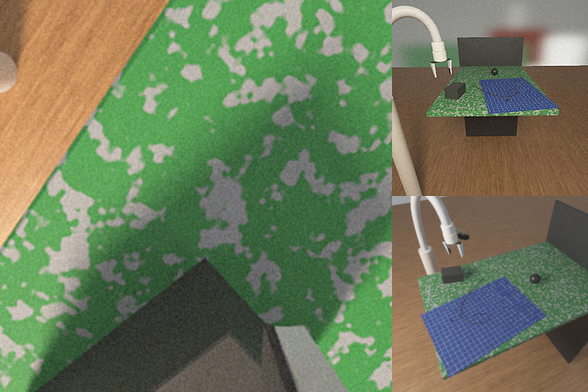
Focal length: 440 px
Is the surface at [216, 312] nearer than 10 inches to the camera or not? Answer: Yep
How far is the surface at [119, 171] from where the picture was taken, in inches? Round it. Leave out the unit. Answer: 7
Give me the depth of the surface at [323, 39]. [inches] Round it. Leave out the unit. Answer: 7
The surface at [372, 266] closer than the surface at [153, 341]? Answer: Nope
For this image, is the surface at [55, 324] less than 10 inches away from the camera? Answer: Yep
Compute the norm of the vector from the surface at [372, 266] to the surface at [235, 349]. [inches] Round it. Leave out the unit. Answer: 4
